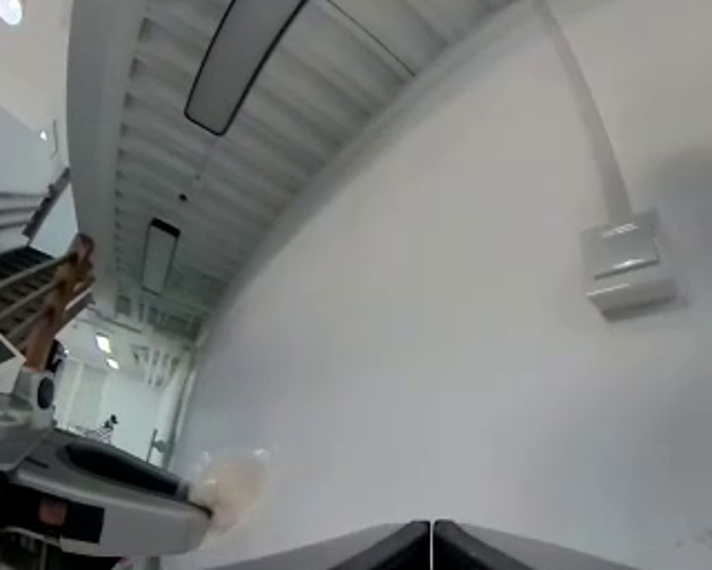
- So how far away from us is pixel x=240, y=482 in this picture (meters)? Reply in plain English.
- It's 0.169 m away.
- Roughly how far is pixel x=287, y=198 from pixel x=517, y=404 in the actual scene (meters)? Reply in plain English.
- Straight line: 2.116 m.
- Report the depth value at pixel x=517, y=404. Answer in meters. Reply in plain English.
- Around 0.329 m.
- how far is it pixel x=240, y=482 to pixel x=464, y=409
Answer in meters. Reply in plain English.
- Somewhere around 0.306 m.
